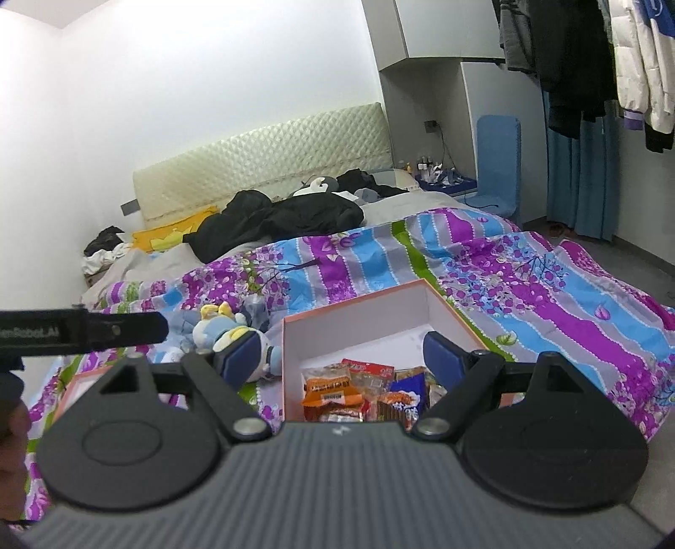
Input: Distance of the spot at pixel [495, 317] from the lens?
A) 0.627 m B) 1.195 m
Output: A
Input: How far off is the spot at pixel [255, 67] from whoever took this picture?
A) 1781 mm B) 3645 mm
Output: A
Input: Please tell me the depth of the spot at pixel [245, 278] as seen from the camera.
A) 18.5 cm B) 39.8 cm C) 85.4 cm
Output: C
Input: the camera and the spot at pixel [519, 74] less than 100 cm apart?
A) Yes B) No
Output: B
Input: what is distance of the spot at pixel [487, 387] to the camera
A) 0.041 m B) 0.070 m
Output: B
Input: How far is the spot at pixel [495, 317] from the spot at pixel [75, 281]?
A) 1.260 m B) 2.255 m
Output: B
